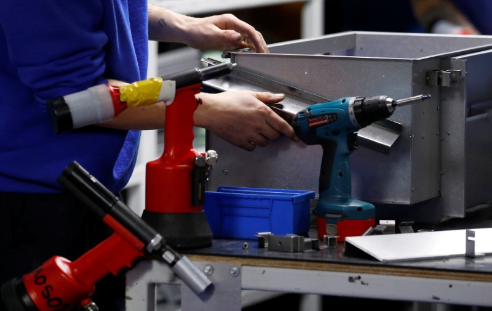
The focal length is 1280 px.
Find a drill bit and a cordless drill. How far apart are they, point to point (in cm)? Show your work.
Drill bit: at (411, 100), depth ≈ 211.5 cm
Cordless drill: at (337, 154), depth ≈ 217.9 cm
Difference across the image ≈ 14.6 cm
Depth difference = 217.9 - 211.5 = 6.4 cm
Straight-line distance = √(difference across the image² + depth difference²) = √(14.6² + 6.4²) = 15.9 cm
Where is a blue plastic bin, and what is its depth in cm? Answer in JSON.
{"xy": [257, 211], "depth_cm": 214.7}
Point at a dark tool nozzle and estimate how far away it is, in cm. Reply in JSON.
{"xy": [199, 74], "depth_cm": 203.2}
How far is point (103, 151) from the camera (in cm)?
215.0
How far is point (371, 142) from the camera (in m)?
2.21
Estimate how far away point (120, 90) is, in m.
1.95
